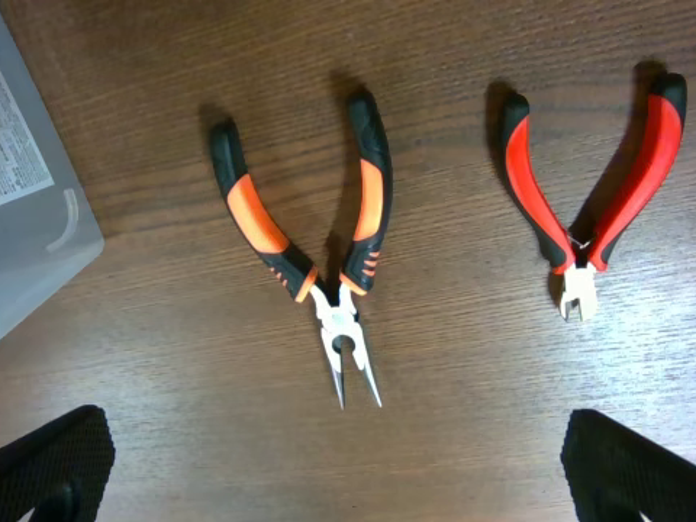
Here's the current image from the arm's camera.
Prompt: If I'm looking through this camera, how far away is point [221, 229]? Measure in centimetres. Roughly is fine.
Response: approx. 24 centimetres

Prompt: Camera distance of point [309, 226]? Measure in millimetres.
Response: approx. 231 millimetres

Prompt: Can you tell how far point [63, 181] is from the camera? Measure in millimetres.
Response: approx. 220 millimetres

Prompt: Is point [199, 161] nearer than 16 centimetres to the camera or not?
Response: nope

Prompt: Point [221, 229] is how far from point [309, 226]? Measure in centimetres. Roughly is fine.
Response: approx. 5 centimetres

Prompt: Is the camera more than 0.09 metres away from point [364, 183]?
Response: yep

